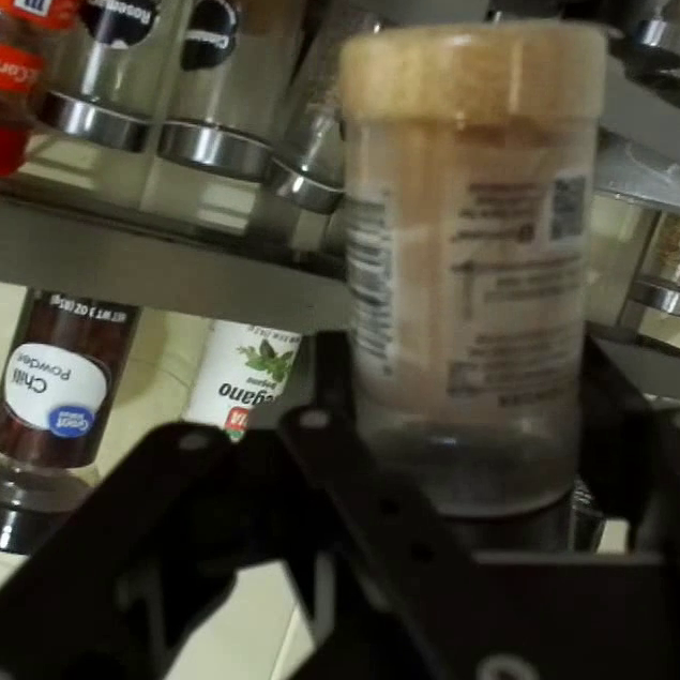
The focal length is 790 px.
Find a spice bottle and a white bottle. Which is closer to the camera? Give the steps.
Spice bottle: pixel (473, 100), depth: about 11.5 cm
White bottle: pixel (250, 351), depth: about 35.5 cm
Compare the depths: 11.5 < 35.5
Closer: spice bottle
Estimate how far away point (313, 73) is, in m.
0.327
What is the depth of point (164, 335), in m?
0.381
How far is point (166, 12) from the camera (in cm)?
30.7
